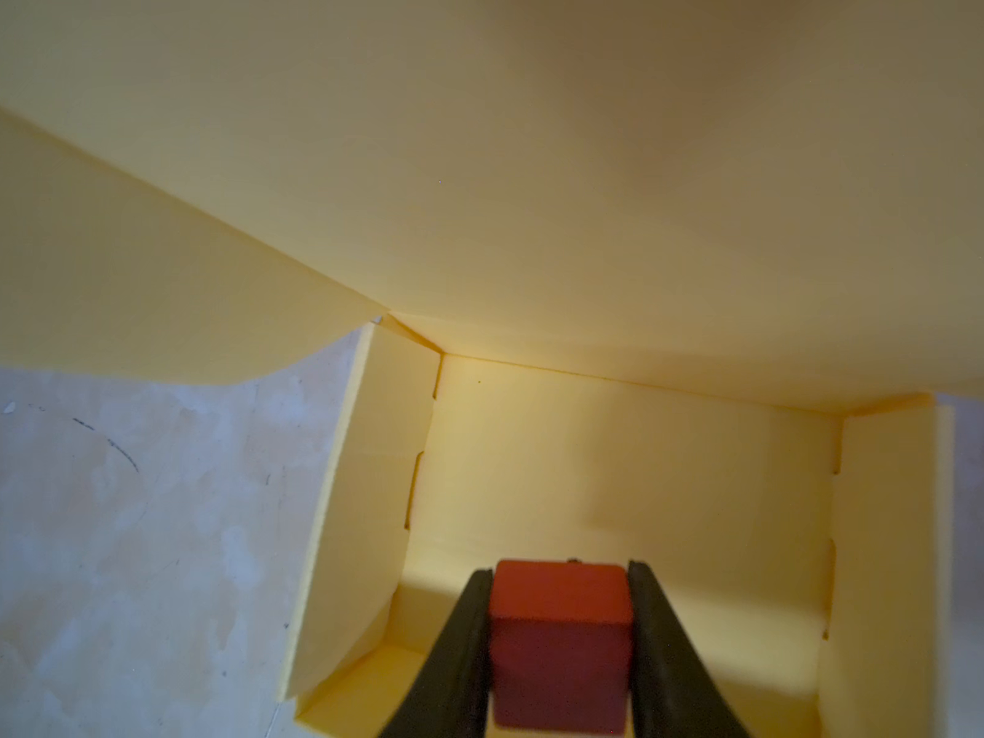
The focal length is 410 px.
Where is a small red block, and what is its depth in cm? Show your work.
Location: (563, 616)
Edges: (489, 644), (630, 649)
Span in pixels = sqrt((630 - 489)^2 + (649 - 644)^2) = 141 px
Real span ≈ 2.6 cm
Depth = focal length * real span / span in pixels = 410 * 2.6 / 141 = 7.6 cm
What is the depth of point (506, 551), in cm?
14.7
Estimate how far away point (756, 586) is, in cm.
13.2
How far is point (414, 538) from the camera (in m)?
0.154
